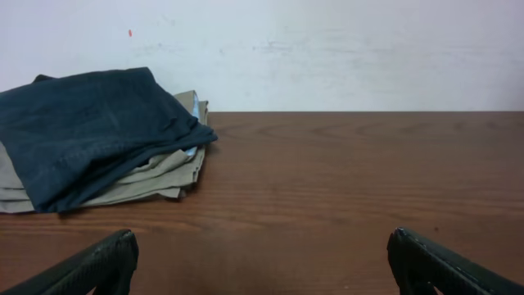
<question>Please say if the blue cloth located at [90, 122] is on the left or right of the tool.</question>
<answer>left</answer>
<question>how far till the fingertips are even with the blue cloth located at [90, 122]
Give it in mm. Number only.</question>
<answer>309</answer>
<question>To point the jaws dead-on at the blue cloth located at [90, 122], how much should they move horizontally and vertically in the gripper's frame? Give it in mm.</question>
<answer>266 to the left, 71 down</answer>
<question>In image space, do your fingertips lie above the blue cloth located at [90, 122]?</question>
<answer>no</answer>
